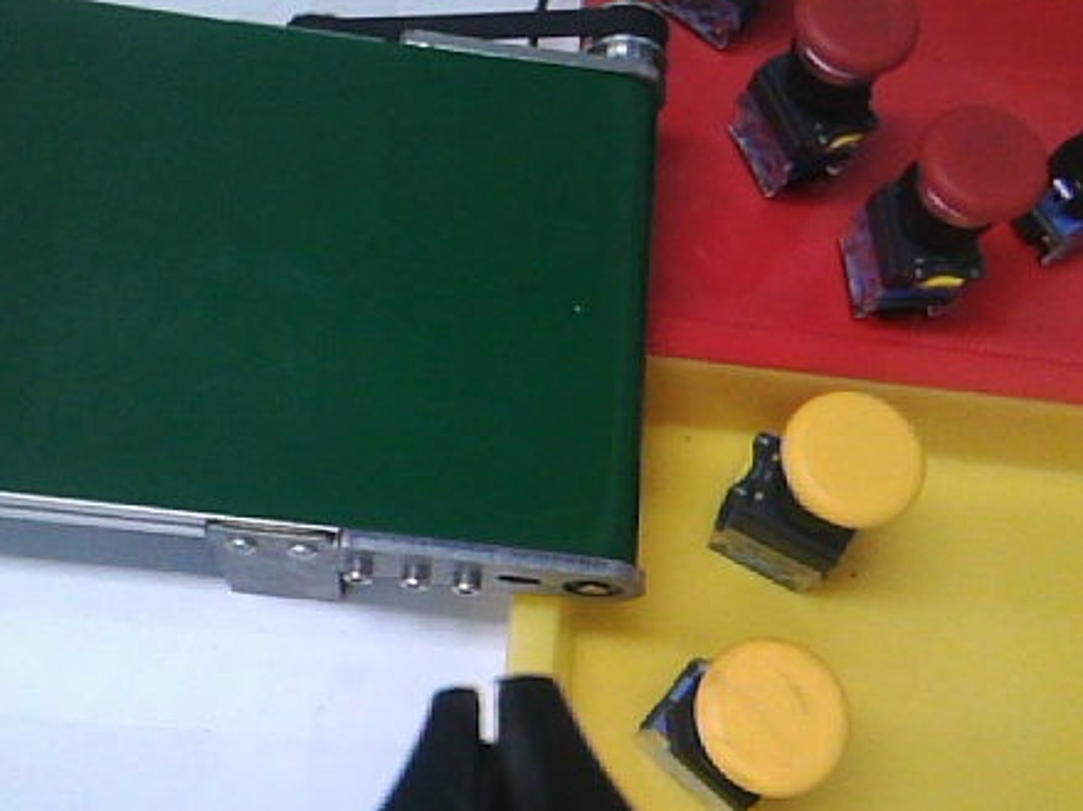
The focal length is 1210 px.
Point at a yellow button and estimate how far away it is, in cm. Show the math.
Location: (770, 703)
Endpoints: (714, 659), (827, 772)
Apparent size = √((827 - 714)² + (772 - 659)²) = 160 px
True size ≈ 3.7 cm
Depth = focal length × true size / apparent size = 1210 × 3.7 / 160 = 28.0 cm
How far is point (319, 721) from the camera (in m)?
0.361
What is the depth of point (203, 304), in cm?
32.4
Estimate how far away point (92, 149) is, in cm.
33.5
